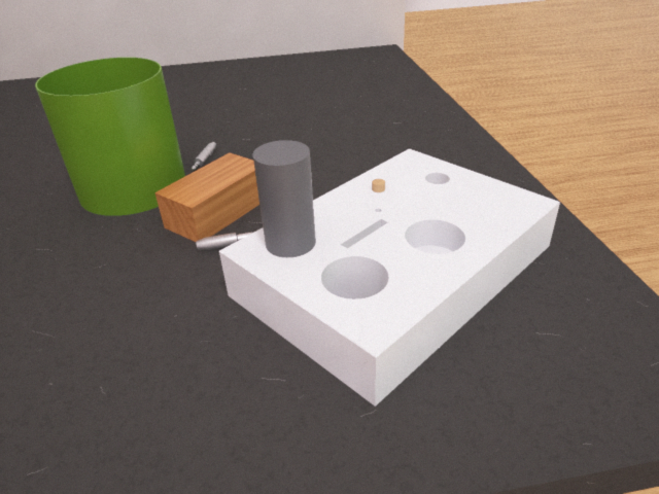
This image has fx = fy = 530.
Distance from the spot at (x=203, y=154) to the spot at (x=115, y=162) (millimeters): 110 millimeters
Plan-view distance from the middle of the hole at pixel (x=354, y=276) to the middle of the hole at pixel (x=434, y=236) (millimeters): 65 millimeters
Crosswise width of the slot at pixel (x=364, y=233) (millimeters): 7 millimeters
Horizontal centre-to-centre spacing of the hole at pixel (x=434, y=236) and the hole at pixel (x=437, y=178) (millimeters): 77 millimeters
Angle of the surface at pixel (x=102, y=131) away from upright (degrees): 0°
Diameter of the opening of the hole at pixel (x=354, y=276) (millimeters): 40 millimeters
